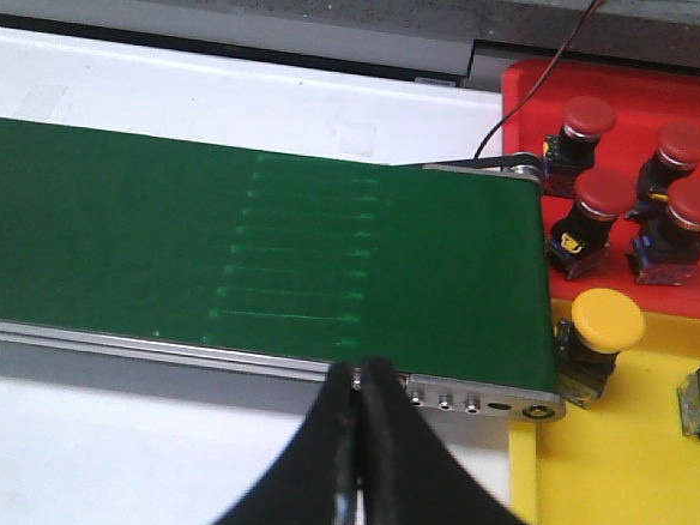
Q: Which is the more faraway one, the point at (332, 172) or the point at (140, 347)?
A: It's the point at (332, 172).
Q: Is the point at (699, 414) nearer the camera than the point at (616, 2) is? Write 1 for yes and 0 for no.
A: 1
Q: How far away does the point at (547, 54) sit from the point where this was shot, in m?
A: Depth: 0.513 metres.
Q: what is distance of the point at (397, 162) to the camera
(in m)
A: Somewhere near 0.492 metres.
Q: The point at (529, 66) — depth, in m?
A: Looks like 0.521 metres.
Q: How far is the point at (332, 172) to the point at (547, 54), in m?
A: Roughly 0.257 metres in a straight line.
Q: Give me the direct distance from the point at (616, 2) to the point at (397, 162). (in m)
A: Approximately 0.216 metres.
